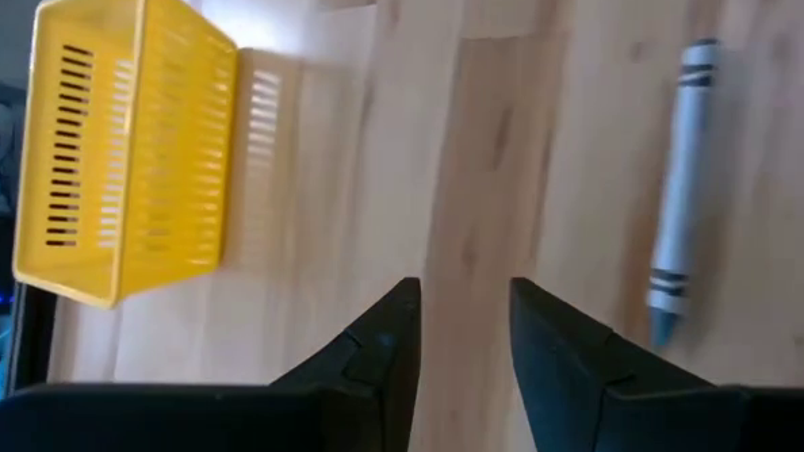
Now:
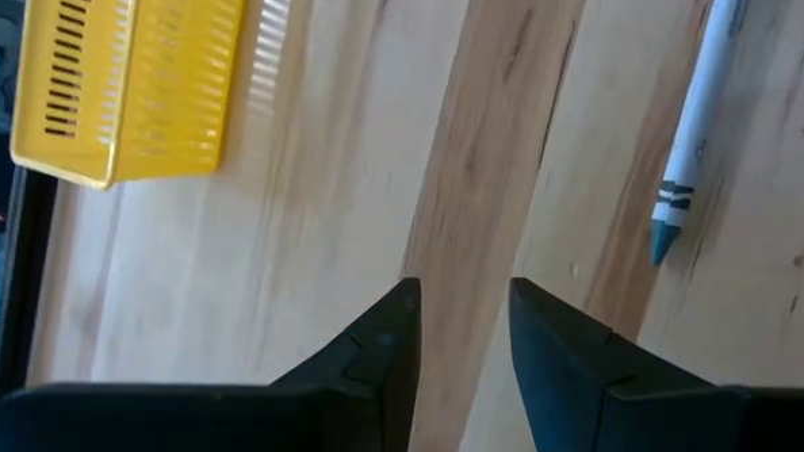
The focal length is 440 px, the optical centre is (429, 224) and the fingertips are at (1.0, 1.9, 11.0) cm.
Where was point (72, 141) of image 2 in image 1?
[73, 251]
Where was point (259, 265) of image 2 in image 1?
[268, 350]
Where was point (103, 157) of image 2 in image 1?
[106, 267]
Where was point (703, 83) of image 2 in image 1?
[681, 175]
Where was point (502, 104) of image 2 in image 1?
[492, 193]
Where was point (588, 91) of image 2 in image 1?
[573, 182]
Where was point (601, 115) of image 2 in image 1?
[588, 205]
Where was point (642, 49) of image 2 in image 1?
[619, 140]
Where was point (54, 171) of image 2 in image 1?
[57, 288]
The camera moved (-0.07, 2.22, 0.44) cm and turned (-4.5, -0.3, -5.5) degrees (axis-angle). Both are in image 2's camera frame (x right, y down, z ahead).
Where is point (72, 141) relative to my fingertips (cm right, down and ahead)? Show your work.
Match in image 1: (73, 251)
Lens distortion: small
With the camera's turn undone = (73, 251) rotated by (4.5, 0.3, 5.5) degrees = (77, 182)
Parallax in y = 182 − 141 = 41 px
Pixels from centre = 182 − 224 = -42 px
Depth = (focal length × move down − pixels from centre × move ahead) ÷ parallax = (440 × 2.22 − (-42) × 0.44) ÷ 41 = (976.8 − (-18.48)) ÷ 41 = 995.28 ÷ 41 = 24.3 cm
Right of the camera ≈ -20.0 cm
Down from the camera ≈ -4.6 cm
From the fingertips = (right, down, depth) − fingertips = (-20.0, -4.6, 24.3) − (1.0, 1.9, 11.0) = (-21.0, -6.5, 13.3) cm
Between the fingers? no
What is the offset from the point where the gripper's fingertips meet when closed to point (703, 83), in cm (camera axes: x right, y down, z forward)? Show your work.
Match in image 1: (681, 175)
Lens distortion: small
With the camera's turn undone = (681, 175) rotated by (4.5, 0.3, 5.5) degrees = (692, 164)
Parallax in y = 164 − 83 = 81 px
Pixels from centre = 164 − 224 = -60 px
Depth = (focal length × move down − pixels from centre × move ahead) ÷ parallax = (440 × 2.22 − (-60) × 0.44) ÷ 81 = (976.8 − (-26.4)) ÷ 81 = 1003.2 ÷ 81 = 12.4 cm
Right of the camera ≈ 7.9 cm
Down from the camera ≈ -4.0 cm
From the fingertips = (right, down, depth) − fingertips = (7.9, -4.0, 12.4) − (1.0, 1.9, 11.0) = (6.9, -5.9, 1.4) cm
Between the fingers? no
